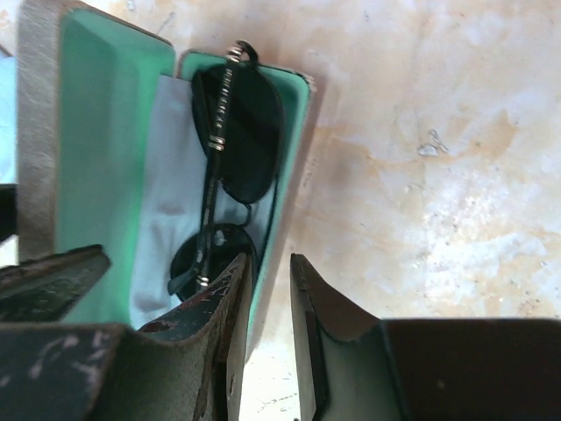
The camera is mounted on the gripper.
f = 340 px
[request] Does pixel column 550, row 130 appear deeper in the image than pixel column 347, row 274? Answer yes or no.
[reply] No
[request] Pixel column 550, row 130 and pixel column 550, row 200: distance (millimeters)?
[reply] 30 mm
[request] distance camera pixel column 226, row 93
I need it in millimeters.
[reply] 142 mm
